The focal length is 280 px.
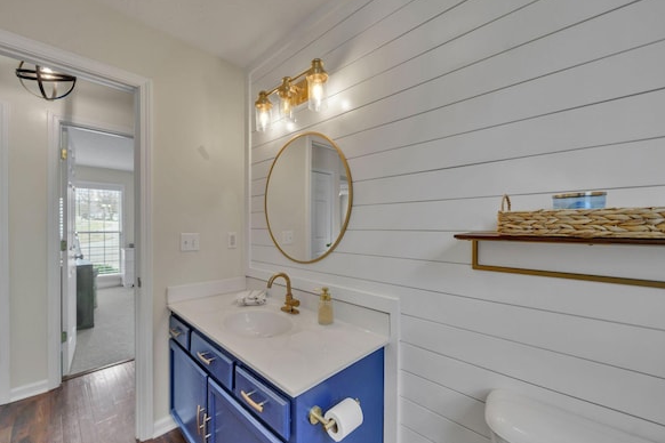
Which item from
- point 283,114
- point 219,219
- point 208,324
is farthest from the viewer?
point 219,219

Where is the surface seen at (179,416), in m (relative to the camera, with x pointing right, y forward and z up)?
(-0.90, 1.59, -1.15)

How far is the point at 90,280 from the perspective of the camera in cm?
325

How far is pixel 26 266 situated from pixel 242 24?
89.9 inches

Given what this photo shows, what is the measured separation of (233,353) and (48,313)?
2.01 meters

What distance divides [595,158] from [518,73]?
347 mm

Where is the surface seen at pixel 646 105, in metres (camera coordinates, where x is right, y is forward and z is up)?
(0.78, 0.72, 0.29)

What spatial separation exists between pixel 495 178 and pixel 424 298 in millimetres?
506

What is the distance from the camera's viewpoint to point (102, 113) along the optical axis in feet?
7.45

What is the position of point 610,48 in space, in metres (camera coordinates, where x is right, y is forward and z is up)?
(0.74, 0.77, 0.46)

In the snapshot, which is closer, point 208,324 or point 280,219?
point 208,324

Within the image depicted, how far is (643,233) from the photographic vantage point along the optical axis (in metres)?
0.62

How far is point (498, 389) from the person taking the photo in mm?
912

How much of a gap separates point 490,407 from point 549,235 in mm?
536

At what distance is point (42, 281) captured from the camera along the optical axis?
204 centimetres

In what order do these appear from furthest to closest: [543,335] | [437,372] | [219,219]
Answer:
[219,219] > [437,372] > [543,335]

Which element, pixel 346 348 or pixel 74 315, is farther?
pixel 74 315

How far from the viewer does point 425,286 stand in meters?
1.09

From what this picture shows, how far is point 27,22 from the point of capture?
1.30 metres

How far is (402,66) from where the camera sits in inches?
46.6

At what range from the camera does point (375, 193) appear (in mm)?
1275

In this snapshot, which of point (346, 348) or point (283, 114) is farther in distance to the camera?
point (283, 114)

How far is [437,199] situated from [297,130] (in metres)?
0.95
